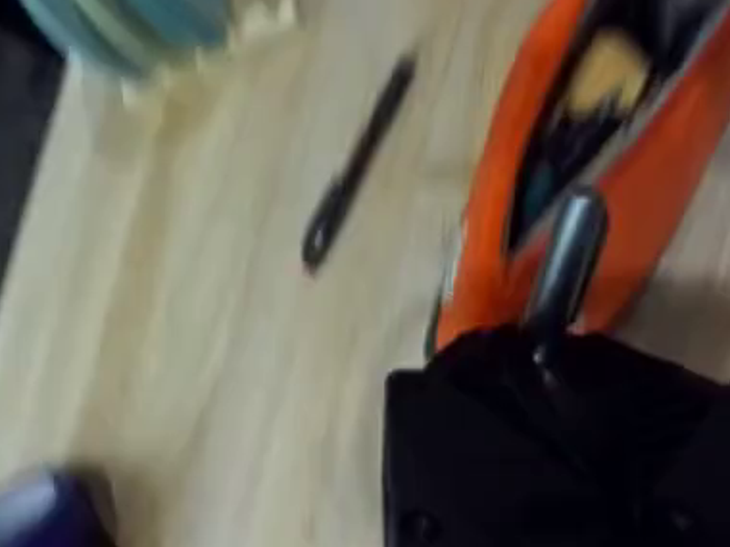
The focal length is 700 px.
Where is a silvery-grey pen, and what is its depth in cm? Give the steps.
Location: (565, 269)
Edge pixels: (543, 269), (587, 281)
Apparent span = sqrt((587 - 543)^2 + (281 - 269)^2) = 46 px
Real span ≈ 1.2 cm
Depth = focal length * real span / apparent span = 700 * 1.2 / 46 = 18.3 cm
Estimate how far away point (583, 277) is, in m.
0.181
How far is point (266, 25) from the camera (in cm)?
42.1
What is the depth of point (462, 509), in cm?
12.6
